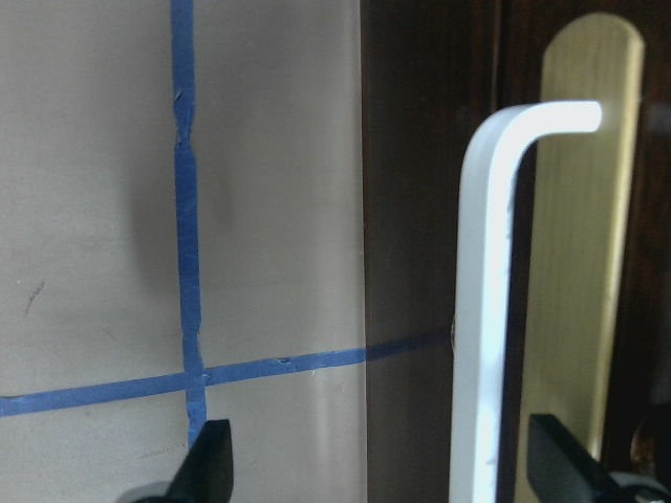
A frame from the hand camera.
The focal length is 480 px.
Prompt: Along the viewing direction, how far away is the shut drawer near 414,210? Reply in plain English.
Response: About 21.4 cm from the camera.

Prompt: Work out how far the point at 136,137 is from the camera's viewpoint. Reply in plain English.
Response: Its depth is about 22.7 cm.

Prompt: Depth of the white handle near 482,315 from the viewer? Reply in plain English.
Response: Roughly 12.1 cm.

Prompt: How much distance separates the camera from the point at 310,280? Reply in plain English.
Response: I'd estimate 27.2 cm.

Prompt: Is the point at 374,66 further away from the camera than the point at 277,405?
Response: No.

